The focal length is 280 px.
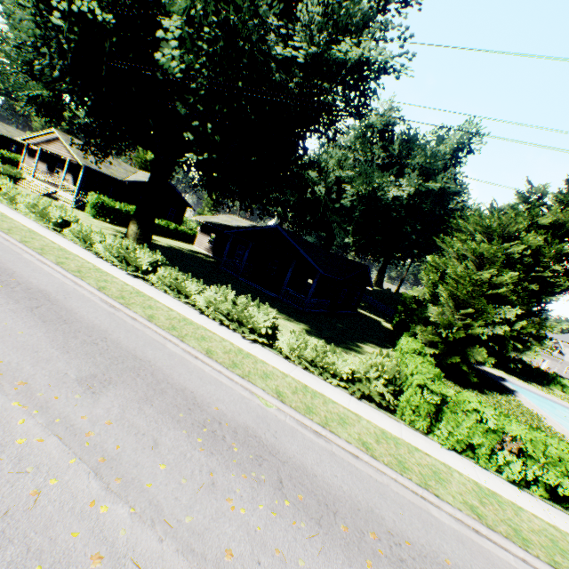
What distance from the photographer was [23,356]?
5930 millimetres

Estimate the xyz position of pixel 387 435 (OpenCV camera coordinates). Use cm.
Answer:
(308, 451, 852)

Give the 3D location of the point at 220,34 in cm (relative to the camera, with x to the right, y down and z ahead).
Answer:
(-263, -1036, 1177)

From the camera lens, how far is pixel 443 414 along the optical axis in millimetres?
9406

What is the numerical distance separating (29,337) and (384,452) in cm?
922

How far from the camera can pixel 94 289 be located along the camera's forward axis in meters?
10.6

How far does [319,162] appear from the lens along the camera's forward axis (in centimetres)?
3681

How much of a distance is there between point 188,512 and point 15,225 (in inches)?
689

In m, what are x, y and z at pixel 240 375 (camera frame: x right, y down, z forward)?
(-1.32, 2.74, 8.56)

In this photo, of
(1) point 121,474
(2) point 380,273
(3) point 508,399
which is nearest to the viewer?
(1) point 121,474

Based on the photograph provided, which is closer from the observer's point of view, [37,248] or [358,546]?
[358,546]

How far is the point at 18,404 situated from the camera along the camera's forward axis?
4809 millimetres

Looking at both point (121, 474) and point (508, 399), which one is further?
point (508, 399)

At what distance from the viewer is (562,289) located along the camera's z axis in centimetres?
3512

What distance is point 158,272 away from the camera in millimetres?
14094

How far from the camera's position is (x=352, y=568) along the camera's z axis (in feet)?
14.2

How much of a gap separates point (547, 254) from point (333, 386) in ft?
125

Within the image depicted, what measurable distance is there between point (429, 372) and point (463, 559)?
675 centimetres

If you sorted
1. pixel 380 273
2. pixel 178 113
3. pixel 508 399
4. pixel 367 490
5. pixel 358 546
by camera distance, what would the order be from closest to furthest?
1. pixel 358 546
2. pixel 367 490
3. pixel 178 113
4. pixel 508 399
5. pixel 380 273

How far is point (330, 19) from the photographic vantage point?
1567cm

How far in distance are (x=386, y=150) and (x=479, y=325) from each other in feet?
87.0

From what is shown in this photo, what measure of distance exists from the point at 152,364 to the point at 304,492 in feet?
15.8
